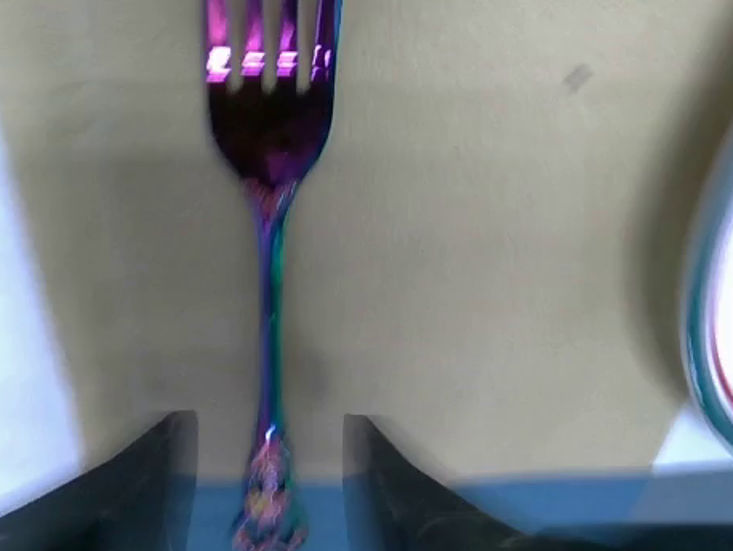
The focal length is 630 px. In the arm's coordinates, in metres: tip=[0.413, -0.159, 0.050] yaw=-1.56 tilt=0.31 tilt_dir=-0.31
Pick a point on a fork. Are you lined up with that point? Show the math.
Fork: pixel (272, 133)
Spot straight below the gripper: (261, 360)
Offset right in the image ≈ 0.005 m
Offset up in the image ≈ 0.061 m
Image right, in the arm's axes = (cos(yaw), sin(yaw)) = (cos(-1.56), sin(-1.56)) = (0.011, -1.000)
Image up, in the arm's axes = (-sin(yaw), cos(yaw)) = (1.000, 0.011)
Move = offset right · image right + offset up · image up = 0.005 · (0.011, -1.000) + 0.061 · (1.000, 0.011) = (0.061, -0.004) m
New position = tip + move = (0.413, -0.159) + (0.061, -0.004) = (0.474, -0.163) m
Length of the move = √(0.061² + (-0.004)²) = 0.061 m
Lined up (within 0.02 m)? 0.061 ≥ 0.02, so no
